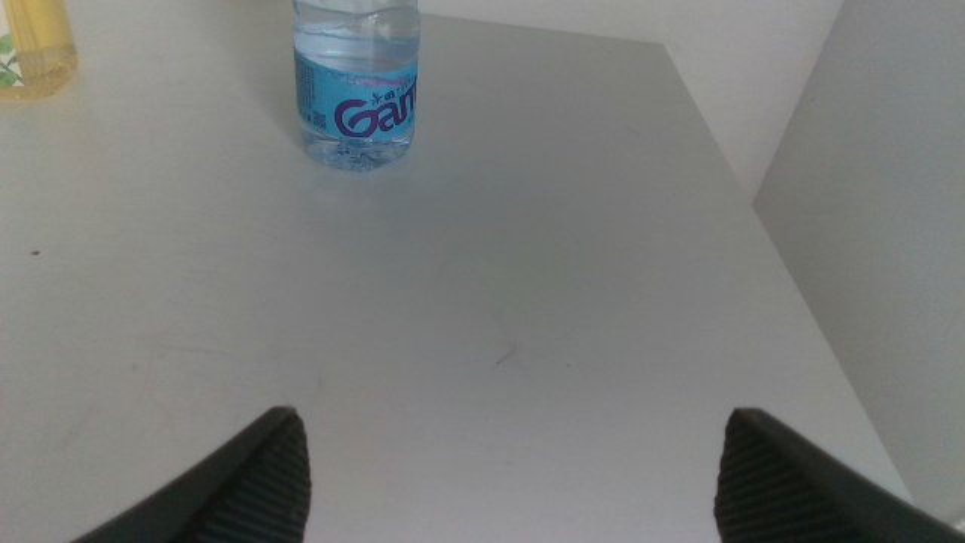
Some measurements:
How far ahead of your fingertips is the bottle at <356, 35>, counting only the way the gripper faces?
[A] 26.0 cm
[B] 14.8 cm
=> [A]
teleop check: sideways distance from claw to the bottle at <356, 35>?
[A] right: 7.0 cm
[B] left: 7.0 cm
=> [B]
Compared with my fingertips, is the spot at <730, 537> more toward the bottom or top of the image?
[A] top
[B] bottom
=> [B]
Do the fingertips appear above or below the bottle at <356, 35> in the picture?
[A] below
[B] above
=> [A]
